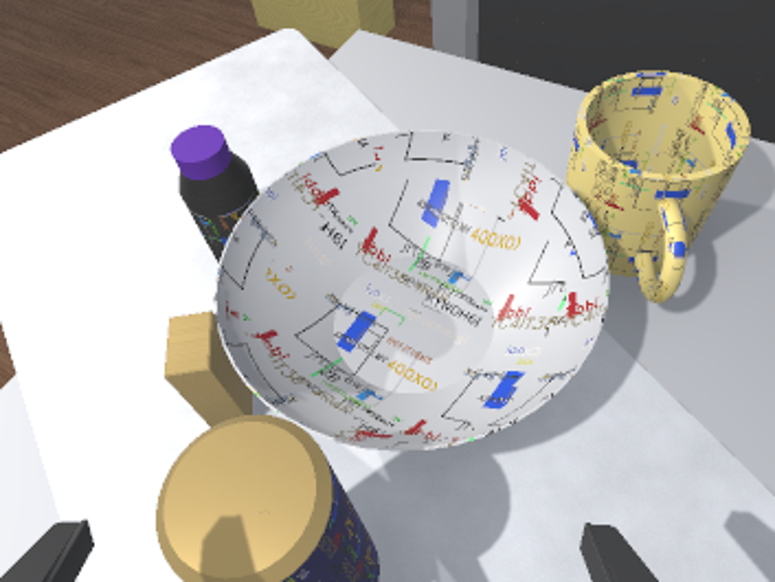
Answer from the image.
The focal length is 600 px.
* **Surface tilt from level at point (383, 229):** 41 deg
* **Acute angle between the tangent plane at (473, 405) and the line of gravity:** 47 deg
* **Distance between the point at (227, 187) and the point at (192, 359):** 110 mm
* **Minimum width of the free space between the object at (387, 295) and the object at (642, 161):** 12 mm
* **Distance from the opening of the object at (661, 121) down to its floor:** 75 mm
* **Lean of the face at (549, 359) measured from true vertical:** 41 deg
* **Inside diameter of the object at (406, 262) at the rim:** 194 mm
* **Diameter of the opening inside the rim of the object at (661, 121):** 77 mm
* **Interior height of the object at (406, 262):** 56 mm
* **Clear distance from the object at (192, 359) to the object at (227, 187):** 77 mm
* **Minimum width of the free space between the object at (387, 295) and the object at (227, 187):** 13 mm
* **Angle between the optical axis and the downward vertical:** 35 deg
